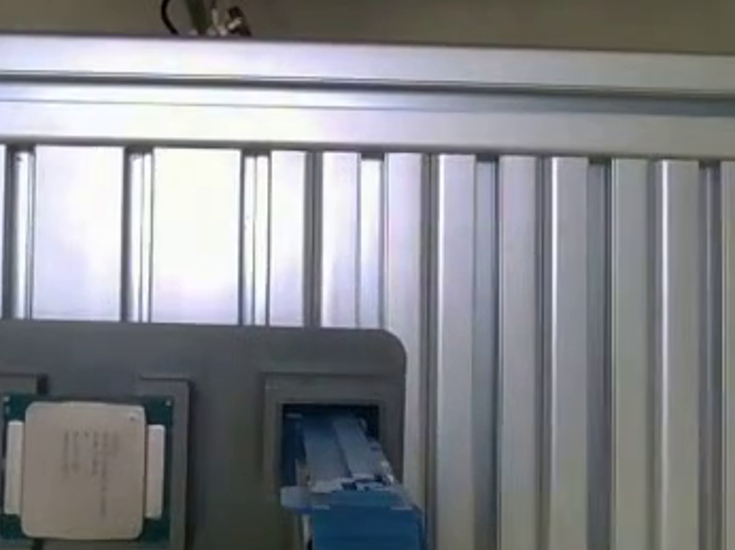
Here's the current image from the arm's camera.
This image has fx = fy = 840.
Depth reading at pixel x=1, y=510? Measure in cm. Just the number.
25.0

What distance separates the holder near x=213, y=364 from the square silver chip near x=83, y=470? Measure in cm. Just the number.
5.1

does pixel x=289, y=119 sit further than 18 centimeters away from the lens
Write 1 for yes and 0 for no.
1

depth from camera for pixel x=164, y=332
Measure in cm. Just the number.
26.7

how far pixel x=13, y=221 from the slatted metal table near x=638, y=381
Measure in cm. Just the number.
22.1

